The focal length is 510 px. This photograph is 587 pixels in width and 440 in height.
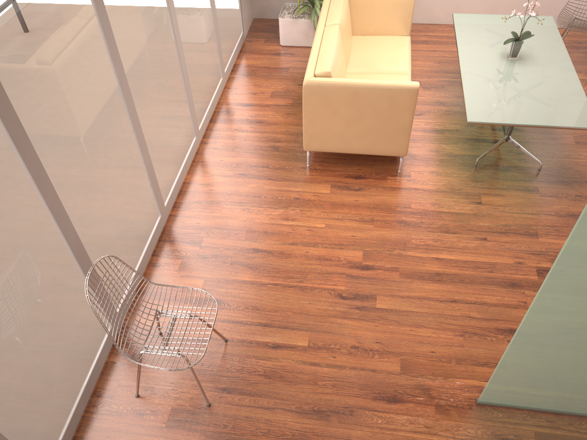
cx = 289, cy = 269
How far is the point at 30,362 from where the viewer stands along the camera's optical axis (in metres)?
2.43

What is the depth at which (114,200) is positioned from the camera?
3123mm

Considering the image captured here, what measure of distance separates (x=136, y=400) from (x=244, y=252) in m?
1.30

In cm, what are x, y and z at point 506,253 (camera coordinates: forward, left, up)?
(367, -157, 11)

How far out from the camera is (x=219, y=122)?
16.0 ft

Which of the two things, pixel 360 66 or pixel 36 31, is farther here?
pixel 360 66

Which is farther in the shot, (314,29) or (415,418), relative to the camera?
(314,29)

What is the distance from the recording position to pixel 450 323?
330cm

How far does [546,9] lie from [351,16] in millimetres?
2485

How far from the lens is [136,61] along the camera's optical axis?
10.6 feet

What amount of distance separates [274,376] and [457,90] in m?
3.64

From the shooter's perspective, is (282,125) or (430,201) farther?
(282,125)

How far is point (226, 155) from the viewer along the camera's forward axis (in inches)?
179

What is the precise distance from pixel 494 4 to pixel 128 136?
15.7 feet

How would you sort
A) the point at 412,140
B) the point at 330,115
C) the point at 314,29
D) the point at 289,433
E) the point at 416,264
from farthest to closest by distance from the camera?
the point at 314,29 > the point at 412,140 > the point at 330,115 > the point at 416,264 > the point at 289,433

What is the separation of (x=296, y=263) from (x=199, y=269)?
70cm

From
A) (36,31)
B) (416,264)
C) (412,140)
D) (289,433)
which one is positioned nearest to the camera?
(36,31)

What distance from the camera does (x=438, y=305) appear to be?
11.1 feet

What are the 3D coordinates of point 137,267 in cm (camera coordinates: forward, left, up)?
(354, 107, 1)

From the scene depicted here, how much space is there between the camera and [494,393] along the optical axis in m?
2.81

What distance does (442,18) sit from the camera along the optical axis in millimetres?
6011

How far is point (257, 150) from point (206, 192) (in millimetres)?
694

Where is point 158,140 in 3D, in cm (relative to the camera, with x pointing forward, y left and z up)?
(371, 96, 95)
